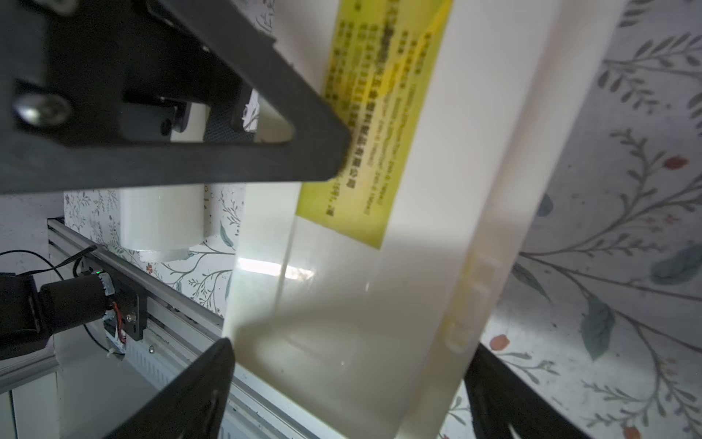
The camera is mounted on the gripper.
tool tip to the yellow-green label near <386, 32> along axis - 0.02 m
